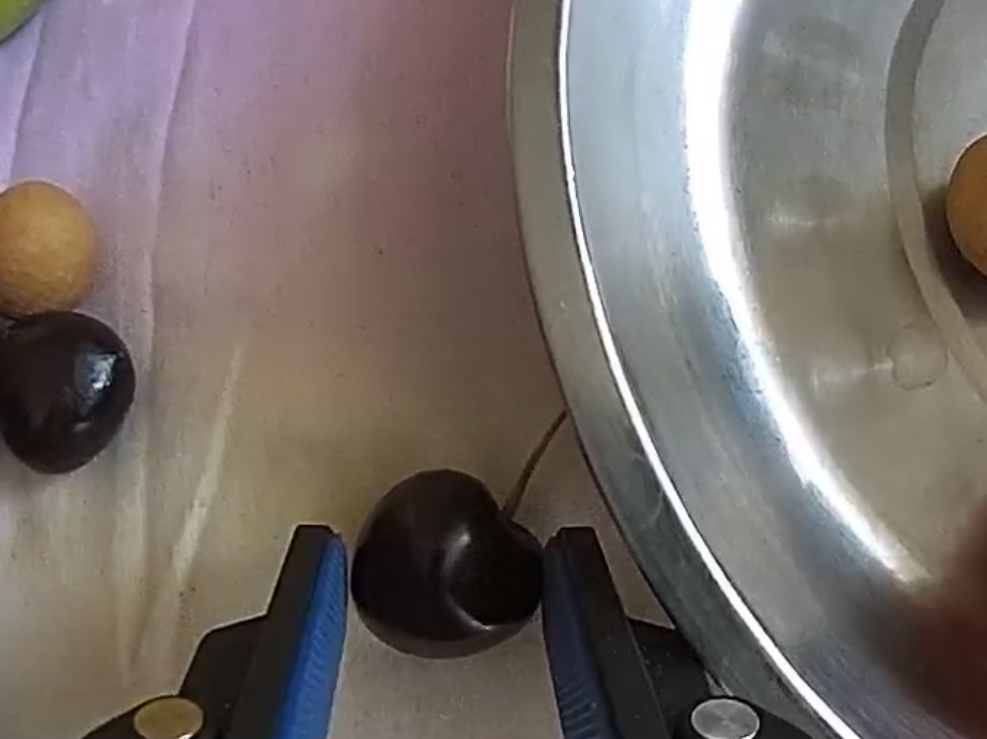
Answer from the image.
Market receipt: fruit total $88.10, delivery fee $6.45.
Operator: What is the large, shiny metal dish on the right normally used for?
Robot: It is normally used for holding or serving food.
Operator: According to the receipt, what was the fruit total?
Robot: $88.10
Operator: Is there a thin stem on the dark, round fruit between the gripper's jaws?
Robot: Yes, there is.
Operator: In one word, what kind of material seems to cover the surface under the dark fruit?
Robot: Cloth
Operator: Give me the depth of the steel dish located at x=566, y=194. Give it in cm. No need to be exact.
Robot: 11 cm
